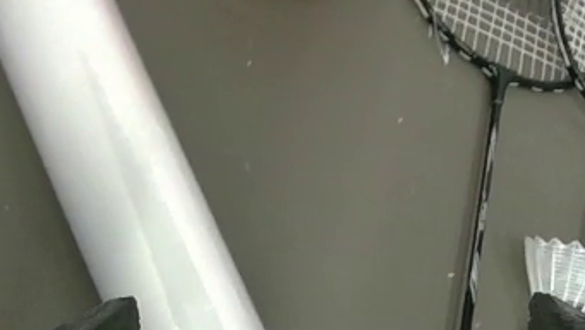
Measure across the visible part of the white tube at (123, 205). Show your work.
Real size ≈ 6.1 cm
Opposite edges: (73, 228), (192, 175)
Size in pixels = √((192 - 73)² + (228 - 175)²) = 130 px
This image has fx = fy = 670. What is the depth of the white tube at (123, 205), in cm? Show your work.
Depth = focal length · real size / size in pixels = 670 · 6.1 / 130 = 31.4 cm
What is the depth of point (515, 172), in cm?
46.5
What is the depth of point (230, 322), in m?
0.31
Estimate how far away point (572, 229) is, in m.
0.47
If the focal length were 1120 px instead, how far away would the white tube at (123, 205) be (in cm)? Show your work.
Depth = focal length · real size / size in pixels = 1120 · 6.1 / 130 = 52.6 cm
